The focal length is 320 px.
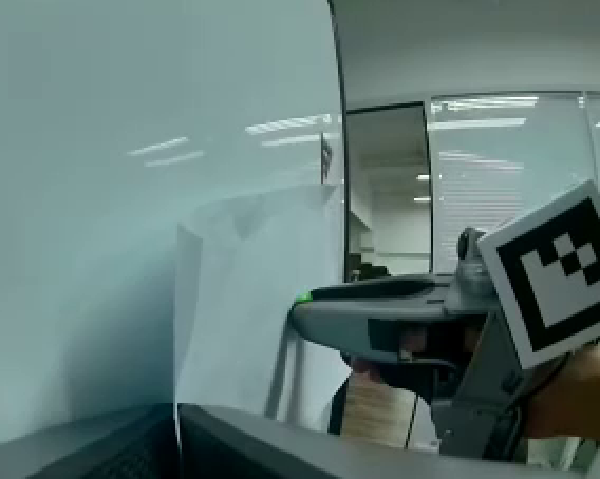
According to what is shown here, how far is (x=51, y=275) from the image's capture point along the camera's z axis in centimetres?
5.9

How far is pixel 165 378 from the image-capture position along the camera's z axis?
109 millimetres

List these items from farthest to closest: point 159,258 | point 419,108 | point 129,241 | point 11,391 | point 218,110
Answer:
1. point 419,108
2. point 218,110
3. point 159,258
4. point 129,241
5. point 11,391

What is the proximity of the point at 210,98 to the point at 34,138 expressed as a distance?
8.7cm

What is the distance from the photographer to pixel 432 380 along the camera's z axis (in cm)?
20.5

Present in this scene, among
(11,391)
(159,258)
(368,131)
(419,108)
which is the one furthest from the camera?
(368,131)

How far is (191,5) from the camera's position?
11.5 cm

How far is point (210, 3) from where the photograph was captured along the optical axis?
13.1 cm

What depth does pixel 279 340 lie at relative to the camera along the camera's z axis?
0.200 metres

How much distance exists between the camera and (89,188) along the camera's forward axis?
0.070 m

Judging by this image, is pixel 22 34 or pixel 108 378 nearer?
pixel 22 34

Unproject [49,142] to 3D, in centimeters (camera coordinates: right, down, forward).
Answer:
(-5.7, -2.5, 5.8)

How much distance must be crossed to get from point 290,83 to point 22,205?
0.231 m

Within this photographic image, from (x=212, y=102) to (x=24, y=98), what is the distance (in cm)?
8.8

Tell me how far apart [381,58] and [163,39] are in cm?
269.5

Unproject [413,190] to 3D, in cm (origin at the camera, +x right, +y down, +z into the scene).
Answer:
(96.0, -40.3, 282.2)

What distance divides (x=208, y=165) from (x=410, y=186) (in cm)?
290.0

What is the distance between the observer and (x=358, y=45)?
2.410 m

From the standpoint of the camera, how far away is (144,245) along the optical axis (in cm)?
9.2

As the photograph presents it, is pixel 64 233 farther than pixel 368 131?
No

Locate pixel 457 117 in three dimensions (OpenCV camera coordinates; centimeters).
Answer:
(113.2, -83.2, 225.0)

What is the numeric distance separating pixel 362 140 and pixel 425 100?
68.4 cm

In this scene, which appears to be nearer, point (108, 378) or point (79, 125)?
point (79, 125)
